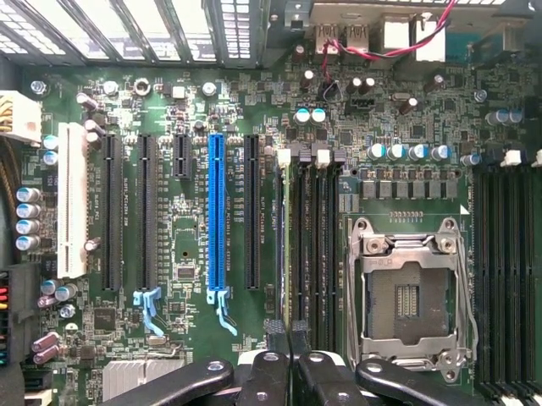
Query: I'd like the distance from the camera to the motherboard seen at (191, 241).
Result: Maybe 20.0 centimeters.
Query: Given 50 centimeters, is point (358, 161) nearer the camera than that?
Result: yes
Query: Please give distance of the motherboard seen at (191, 241) from point (362, 160).
Result: I'd say 11.6 centimeters.
